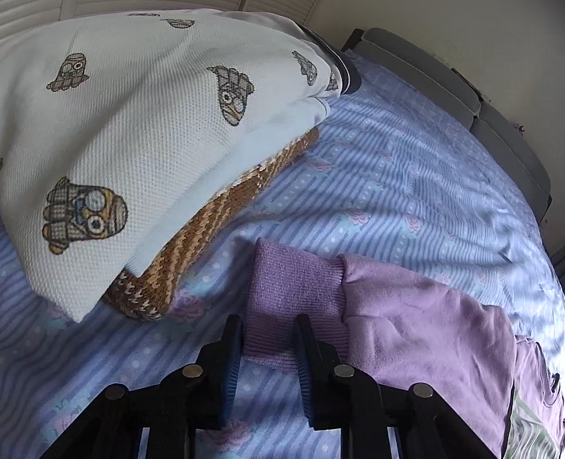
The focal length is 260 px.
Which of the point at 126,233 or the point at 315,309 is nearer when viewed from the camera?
the point at 126,233

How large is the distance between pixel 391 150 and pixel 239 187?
305mm

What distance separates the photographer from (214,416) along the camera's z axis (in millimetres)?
57

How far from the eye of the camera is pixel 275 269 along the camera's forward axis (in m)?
0.136

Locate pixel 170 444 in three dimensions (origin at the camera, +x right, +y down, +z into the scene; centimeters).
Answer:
(-2.6, 5.0, 4.2)

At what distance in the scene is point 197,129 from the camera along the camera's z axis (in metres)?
0.067

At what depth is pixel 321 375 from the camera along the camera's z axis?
0.242 feet

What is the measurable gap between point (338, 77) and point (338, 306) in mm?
163

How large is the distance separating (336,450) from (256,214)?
150 mm

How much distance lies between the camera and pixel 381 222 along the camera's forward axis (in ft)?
0.693

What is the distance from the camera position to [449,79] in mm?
1262

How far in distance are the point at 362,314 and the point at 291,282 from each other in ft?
0.135

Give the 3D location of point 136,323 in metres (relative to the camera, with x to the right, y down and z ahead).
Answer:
(-0.071, 0.044, 0.107)

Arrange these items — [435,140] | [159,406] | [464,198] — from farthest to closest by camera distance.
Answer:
[435,140] → [464,198] → [159,406]

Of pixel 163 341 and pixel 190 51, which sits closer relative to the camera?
pixel 190 51

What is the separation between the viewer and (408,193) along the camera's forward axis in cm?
29.1

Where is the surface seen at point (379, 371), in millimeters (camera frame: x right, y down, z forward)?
(46, 64, 102)

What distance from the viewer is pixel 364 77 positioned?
3.516 feet

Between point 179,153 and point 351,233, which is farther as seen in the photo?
point 351,233

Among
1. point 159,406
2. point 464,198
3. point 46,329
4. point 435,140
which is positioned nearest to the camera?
point 159,406

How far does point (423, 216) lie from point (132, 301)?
0.282m

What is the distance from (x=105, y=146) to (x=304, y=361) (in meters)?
0.091

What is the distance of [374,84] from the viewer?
1.035 meters
